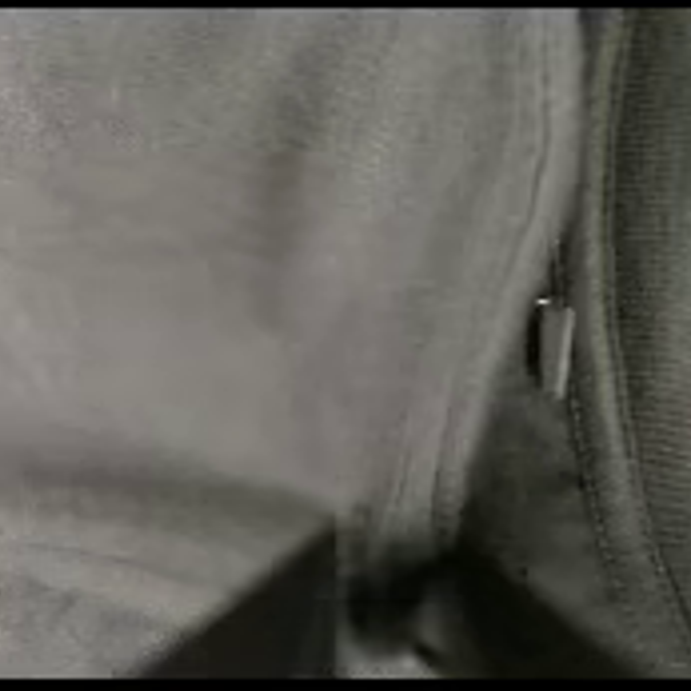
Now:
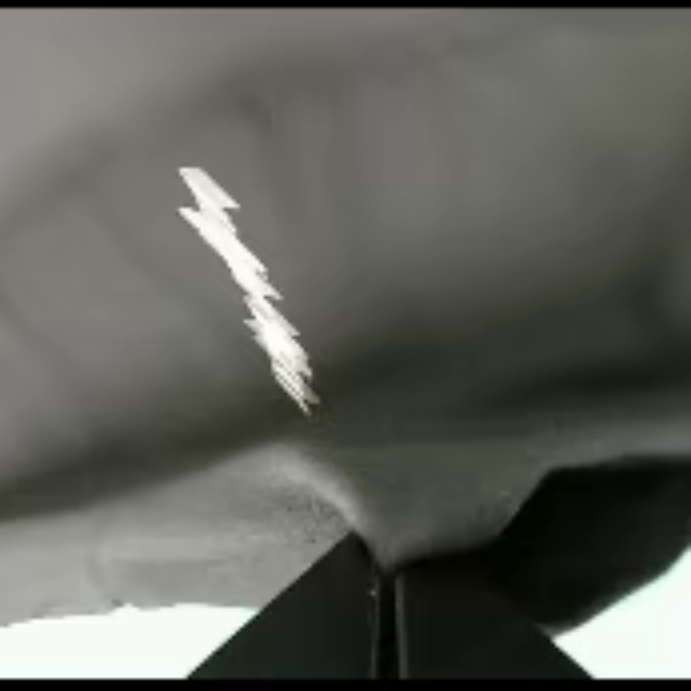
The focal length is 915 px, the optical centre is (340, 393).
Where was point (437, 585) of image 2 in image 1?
on the gripper
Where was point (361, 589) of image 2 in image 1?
on the gripper
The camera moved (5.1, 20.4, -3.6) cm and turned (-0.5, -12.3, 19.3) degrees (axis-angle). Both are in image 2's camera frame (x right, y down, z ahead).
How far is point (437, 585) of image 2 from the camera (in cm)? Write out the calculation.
Same point in image 1: it moves with the camera, so can't triangulate
Depth by eye ~ 13.2 cm
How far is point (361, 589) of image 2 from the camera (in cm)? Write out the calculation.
Same point in image 1: it moves with the camera, so can't triangulate
Depth by eye ~ 13.3 cm
